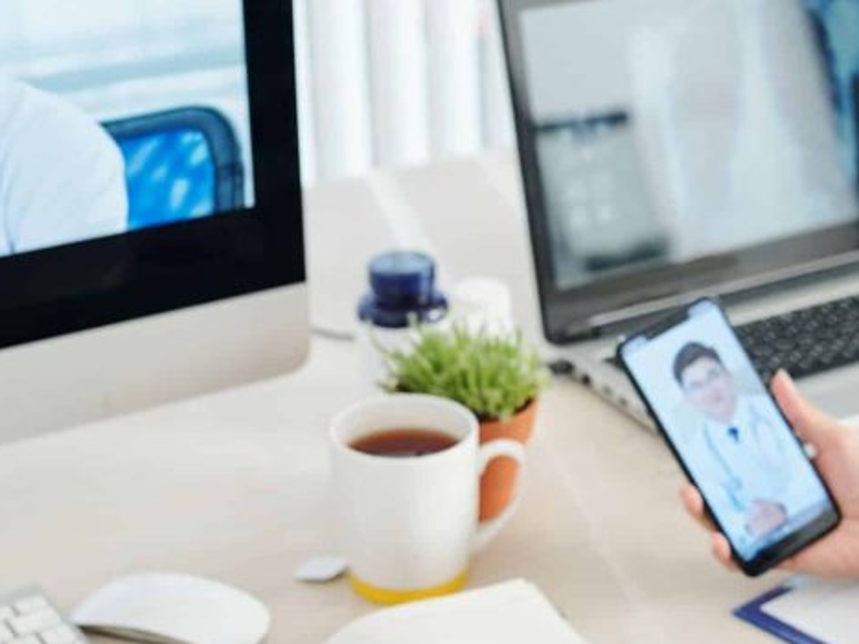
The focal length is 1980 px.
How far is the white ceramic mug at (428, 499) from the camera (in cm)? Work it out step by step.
Endpoints: (425, 394), (425, 599)
Physical span ≈ 12.5 cm
Apparent span = 599 - 394 = 205 px
Depth = focal length · physical span / apparent span = 1980 · 12.5 / 205 = 120.7 cm
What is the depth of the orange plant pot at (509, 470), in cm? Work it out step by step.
Endpoints: (534, 400), (481, 525)
Physical span ≈ 8.8 cm
Apparent span = √((534 - 481)² + (525 - 400)²) = 136 px
Depth = focal length · physical span / apparent span = 1980 · 8.8 / 136 = 128.1 cm
